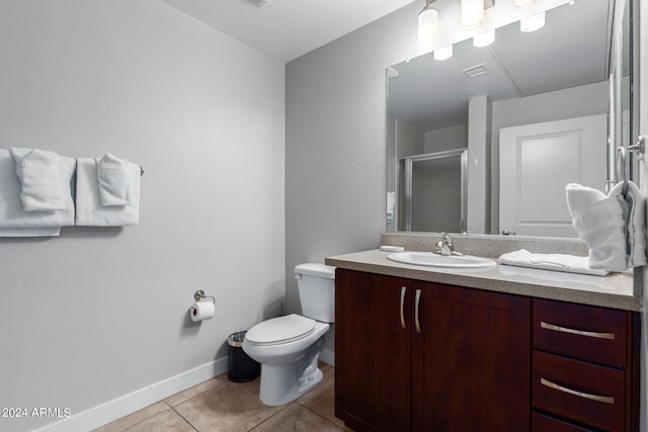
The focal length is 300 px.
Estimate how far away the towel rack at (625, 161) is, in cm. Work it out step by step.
Edge pixels: (644, 136), (624, 194)
True size ≈ 17.3 cm
Size in the image = √((644 - 624)² + (194 - 136)²) = 61 px
Depth = focal length × true size / size in the image = 300 × 17.3 / 61 = 85.1 cm
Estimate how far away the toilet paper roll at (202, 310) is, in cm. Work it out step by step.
Edge pixels: (189, 311), (215, 311)
True size ≈ 16.2 cm
Size in the image = 215 - 189 = 26 px
Depth = focal length × true size / size in the image = 300 × 16.2 / 26 = 186.9 cm
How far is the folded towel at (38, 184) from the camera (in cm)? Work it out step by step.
Edge pixels: (38, 149), (38, 212)
True size ≈ 27.9 cm
Size in the image = 212 - 149 = 63 px
Depth = focal length × true size / size in the image = 300 × 27.9 / 63 = 132.9 cm
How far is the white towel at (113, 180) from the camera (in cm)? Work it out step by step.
Edge pixels: (110, 154), (115, 206)
True size ≈ 27.3 cm
Size in the image = √((115 - 110)² + (206 - 154)²) = 52 px
Depth = focal length × true size / size in the image = 300 × 27.3 / 52 = 157.5 cm
